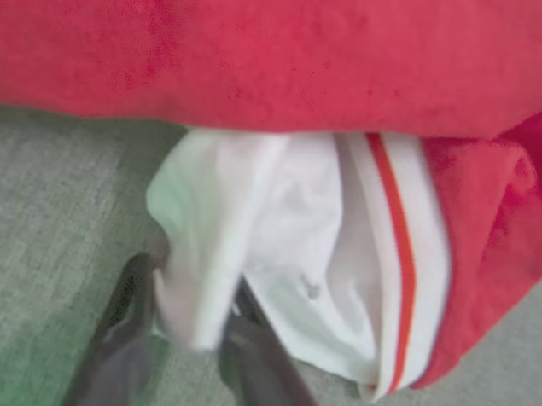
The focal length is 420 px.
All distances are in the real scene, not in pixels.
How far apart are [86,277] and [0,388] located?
3.1 cm

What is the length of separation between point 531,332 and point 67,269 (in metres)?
0.180

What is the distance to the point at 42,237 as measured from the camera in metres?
0.092

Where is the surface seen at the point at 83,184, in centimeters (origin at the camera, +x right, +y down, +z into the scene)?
(-4.7, -0.5, 9.9)

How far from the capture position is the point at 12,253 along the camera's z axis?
0.089m

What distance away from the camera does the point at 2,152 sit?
3.57 inches

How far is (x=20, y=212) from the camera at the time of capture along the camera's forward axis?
9.1cm

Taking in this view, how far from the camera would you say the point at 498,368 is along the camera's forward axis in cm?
17.2

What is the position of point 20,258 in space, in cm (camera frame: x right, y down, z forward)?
(-5.8, 1.3, 8.9)

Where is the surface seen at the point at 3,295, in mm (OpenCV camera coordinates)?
(-61, 22, 86)

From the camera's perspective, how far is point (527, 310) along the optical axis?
0.613ft

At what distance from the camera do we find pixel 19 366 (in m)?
0.086

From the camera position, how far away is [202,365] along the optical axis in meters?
0.108

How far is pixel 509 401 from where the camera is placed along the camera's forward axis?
0.572 feet
